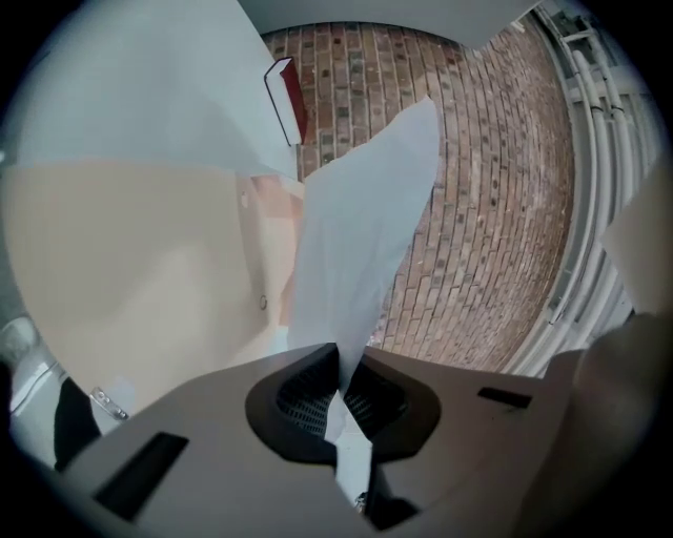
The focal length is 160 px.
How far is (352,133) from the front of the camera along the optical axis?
1.612ft

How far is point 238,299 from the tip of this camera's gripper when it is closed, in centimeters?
21.3

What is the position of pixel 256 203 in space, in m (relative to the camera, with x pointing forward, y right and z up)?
(0.286, -0.160, 0.130)

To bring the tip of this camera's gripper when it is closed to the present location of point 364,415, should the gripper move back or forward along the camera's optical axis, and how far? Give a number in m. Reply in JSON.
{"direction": "back", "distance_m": 0.038}

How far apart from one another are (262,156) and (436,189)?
2.089 ft

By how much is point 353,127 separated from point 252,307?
67.5 centimetres

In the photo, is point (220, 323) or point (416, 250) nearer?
point (220, 323)

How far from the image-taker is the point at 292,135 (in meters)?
0.400

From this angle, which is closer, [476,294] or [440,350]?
[476,294]

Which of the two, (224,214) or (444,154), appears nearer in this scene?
(224,214)

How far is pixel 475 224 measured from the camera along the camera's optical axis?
0.591m

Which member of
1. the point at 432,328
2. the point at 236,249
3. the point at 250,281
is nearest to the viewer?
the point at 236,249

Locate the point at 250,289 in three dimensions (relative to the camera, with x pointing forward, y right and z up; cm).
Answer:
(27.7, -16.0, -4.0)

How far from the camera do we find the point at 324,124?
48.0 cm

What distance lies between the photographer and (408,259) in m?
0.673

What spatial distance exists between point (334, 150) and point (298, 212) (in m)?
0.290

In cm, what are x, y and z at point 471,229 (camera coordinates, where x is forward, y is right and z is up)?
(60.2, 63.2, 18.1)

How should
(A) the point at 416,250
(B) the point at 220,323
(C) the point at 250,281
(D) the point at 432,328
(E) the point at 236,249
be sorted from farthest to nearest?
(D) the point at 432,328 > (A) the point at 416,250 > (C) the point at 250,281 > (E) the point at 236,249 > (B) the point at 220,323

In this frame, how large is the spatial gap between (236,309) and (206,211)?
0.510 feet

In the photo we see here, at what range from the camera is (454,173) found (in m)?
0.518

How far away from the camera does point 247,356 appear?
250 millimetres

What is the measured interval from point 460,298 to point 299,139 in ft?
3.430

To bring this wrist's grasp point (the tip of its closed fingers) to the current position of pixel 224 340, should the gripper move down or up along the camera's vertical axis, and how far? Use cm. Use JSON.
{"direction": "down", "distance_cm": 5.6}

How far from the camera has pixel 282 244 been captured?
426 mm

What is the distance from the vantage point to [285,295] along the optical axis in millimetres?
442

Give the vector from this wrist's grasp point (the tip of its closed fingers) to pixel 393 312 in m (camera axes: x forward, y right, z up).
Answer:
(0.681, 0.294, -0.180)

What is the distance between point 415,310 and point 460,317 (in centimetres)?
33.3
